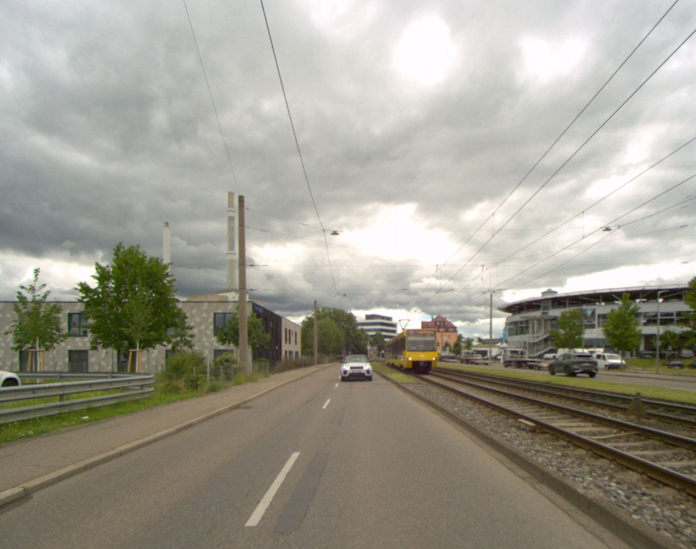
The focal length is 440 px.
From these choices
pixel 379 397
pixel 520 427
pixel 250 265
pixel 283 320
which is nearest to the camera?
pixel 520 427

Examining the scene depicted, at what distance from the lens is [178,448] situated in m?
8.10

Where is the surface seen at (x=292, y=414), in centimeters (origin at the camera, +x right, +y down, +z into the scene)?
(-164, 410, 1231)

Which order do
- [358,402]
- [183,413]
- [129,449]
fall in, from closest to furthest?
[129,449] → [183,413] → [358,402]

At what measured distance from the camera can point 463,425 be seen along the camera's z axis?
9026 mm

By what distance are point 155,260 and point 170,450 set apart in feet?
75.2

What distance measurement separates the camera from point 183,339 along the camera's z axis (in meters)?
37.9

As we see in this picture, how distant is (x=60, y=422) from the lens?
10.0m

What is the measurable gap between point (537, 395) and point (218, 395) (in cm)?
1274

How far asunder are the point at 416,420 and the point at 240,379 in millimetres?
14670

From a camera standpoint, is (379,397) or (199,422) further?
(379,397)

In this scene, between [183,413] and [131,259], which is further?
[131,259]

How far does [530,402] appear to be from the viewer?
14.0 meters

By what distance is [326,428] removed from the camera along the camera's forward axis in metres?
9.57

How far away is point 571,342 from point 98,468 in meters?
55.4

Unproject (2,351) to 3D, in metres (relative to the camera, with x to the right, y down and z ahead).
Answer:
(-35.45, 8.12, 45.86)

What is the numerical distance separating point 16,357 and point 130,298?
30.4 metres

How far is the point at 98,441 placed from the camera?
8.23 m

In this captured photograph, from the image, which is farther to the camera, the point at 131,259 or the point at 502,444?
the point at 131,259

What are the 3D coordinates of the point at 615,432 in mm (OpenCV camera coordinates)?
(5297, 3101, 7981)

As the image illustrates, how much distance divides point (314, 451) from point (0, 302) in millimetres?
52874

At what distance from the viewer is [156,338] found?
26.5 m

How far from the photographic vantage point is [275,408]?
14350mm
